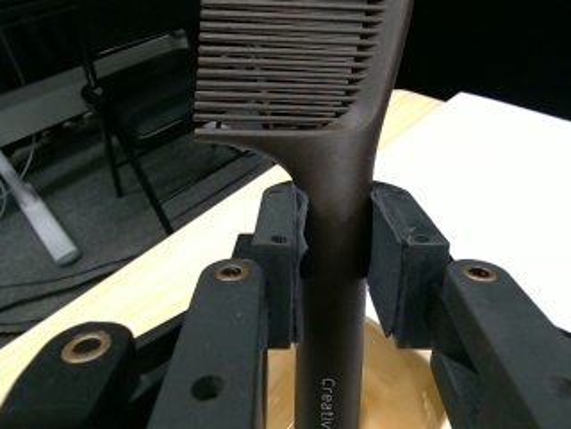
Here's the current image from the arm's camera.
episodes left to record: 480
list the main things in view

comb, gripper, yellowish round dish, table, white sheet, dark chair, cables

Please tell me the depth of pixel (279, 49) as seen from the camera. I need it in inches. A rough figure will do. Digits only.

4

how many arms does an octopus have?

An octopus has eight arms.

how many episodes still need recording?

There are 480 episodes left to record.

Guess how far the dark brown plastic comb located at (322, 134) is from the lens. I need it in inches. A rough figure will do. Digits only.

4

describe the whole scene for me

A black two-jaw gripper is holding a dark comb upright by its handle above a light wood table. A yellowish round dish and a white sheet-like surface are on the table. A dark chair and some cables are on the grey floor in the background.

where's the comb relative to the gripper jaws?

The comb's handle is between the two gripper jaws.

